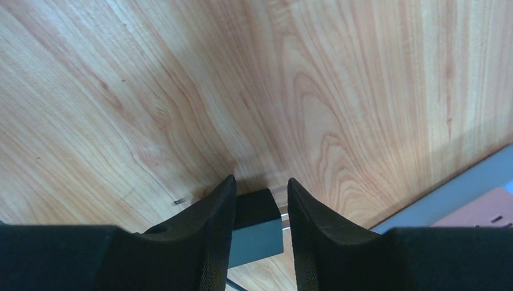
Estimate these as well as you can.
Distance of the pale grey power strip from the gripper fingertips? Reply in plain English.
I'd put it at 7.1 inches.
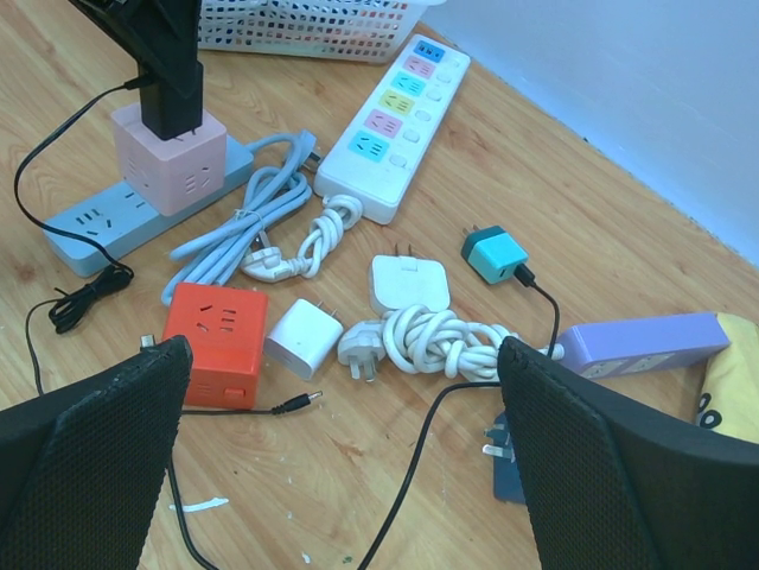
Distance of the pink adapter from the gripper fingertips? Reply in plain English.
I'd put it at 10.3 inches.
